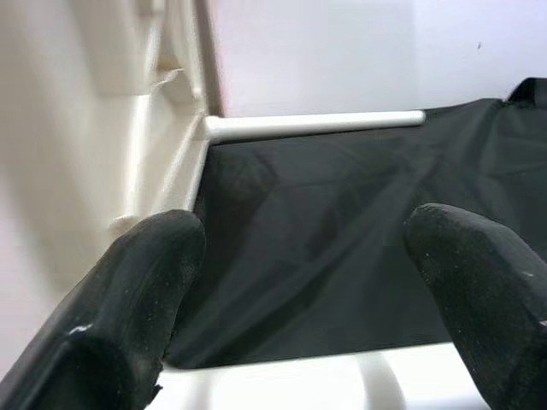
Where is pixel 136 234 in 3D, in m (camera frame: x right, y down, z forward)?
(-0.029, 0.006, 0.074)

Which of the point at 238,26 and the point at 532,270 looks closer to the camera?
the point at 532,270

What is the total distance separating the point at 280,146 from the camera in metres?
0.565

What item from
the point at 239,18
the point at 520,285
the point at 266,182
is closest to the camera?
the point at 520,285

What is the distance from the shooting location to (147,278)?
67 millimetres

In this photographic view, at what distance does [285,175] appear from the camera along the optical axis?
469mm

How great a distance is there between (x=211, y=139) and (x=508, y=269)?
1.724ft

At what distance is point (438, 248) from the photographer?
85mm

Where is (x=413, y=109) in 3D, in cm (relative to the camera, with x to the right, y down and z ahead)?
(29.1, -20.3, 73.5)

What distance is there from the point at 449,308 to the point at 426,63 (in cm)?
74.8

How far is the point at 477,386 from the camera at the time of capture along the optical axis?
70mm

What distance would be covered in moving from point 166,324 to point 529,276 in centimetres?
7.1

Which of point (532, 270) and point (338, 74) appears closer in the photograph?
point (532, 270)

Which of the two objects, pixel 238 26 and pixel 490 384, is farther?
pixel 238 26

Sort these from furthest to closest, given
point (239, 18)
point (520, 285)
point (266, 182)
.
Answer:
point (239, 18) → point (266, 182) → point (520, 285)

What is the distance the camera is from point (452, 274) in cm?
7.9

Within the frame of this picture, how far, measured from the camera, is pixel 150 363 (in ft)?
0.228

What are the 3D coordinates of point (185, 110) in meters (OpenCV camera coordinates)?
(-0.118, -0.125, 0.459)

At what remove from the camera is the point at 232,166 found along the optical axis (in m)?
0.489

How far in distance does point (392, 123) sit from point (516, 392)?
62.6 cm

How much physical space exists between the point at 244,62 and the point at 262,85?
5.4cm

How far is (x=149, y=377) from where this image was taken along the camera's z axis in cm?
7.0
